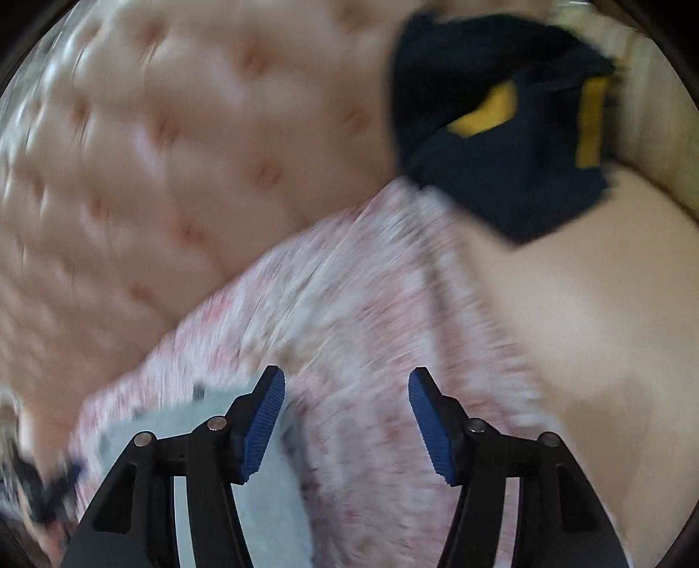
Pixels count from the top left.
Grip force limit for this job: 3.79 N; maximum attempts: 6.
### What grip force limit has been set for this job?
The grip force limit for this job is 3.79 N.

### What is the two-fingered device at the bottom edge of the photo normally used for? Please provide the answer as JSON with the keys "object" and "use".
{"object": "gripper", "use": "grasping and holding objects"}

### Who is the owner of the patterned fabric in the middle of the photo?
The photo does not show who owns the patterned fabric, so I cannot tell.

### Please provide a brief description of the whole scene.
A pink and white patterned cloth is draped over beige, button-tufted upholstered furniture. A dark item with yellow patches lies at the upper right, and a pale blue-grey cloth is at the lower left. Two gripper fingers are visible at the bottom, and the view is somewhat blurry.

### Please report the distance between the lens and the spot at [510, 264]. Measure in millimeters. Answer in a sentence.
Relative to the camera, the spot at [510, 264] sits at a depth of 185 mm.

### From the camera's point of view, is the spot at [442, 177] more than 120 mm away? Write 1 for yes and 0 for no.
1

### Can you see whether the spot at [317, 514] or the blanket seen at [371, 306] is farther from the camera? Answer in a sentence.
Of the spot at [317, 514] and the blanket seen at [371, 306], the one sitting further away is the blanket seen at [371, 306].

